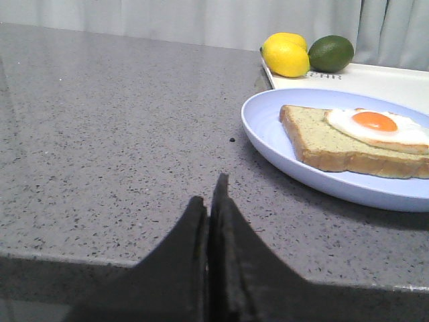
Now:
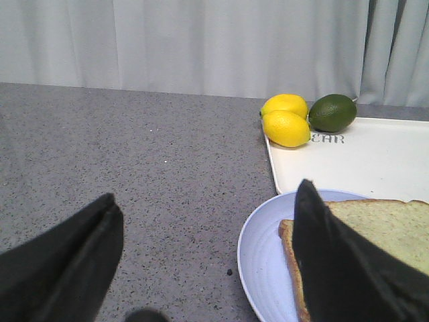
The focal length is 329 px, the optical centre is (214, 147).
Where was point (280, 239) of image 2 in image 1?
[280, 123]
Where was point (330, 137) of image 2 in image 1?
[327, 75]
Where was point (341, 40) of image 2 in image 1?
out of view
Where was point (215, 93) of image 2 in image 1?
[215, 44]
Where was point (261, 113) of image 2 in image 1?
[261, 48]
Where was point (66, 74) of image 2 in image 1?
[69, 16]
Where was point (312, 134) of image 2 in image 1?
[311, 71]
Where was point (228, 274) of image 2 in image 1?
[231, 140]
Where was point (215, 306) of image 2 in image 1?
[218, 157]
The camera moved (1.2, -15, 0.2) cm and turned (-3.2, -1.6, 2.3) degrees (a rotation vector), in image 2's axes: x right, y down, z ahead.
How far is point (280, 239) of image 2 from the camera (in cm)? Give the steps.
Match in image 1: (280, 123)
Lens distortion: small
Corrected for the turn = (280, 123) rotated by (3.2, 1.6, -2.3) degrees = (289, 101)
Disparity in y = 101 - 239 = -138 px
Pixels from centre = 101 - 147 = -46 px
Depth = (focal length · move down - pixels from centre · move ahead) / disparity = (329 · (-15) - (-46) · 0.2) / (-138) = (-4935 - (-9.2)) / (-138) = -4925.8 / (-138) = 35.7 cm
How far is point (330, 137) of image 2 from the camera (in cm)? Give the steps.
Match in image 1: (327, 75)
Lens distortion: small
Corrected for the turn = (327, 75) rotated by (3.2, 1.6, -2.3) degrees = (336, 50)
Disparity in y = 50 - 137 = -87 px
Pixels from centre = 50 - 147 = -97 px
Depth = (focal length · move down - pixels from centre · move ahead) / disparity = (329 · (-15) - (-97) · 0.2) / (-87) = (-4935 - (-19.4)) / (-87) = -4915.6 / (-87) = 56.5 cm
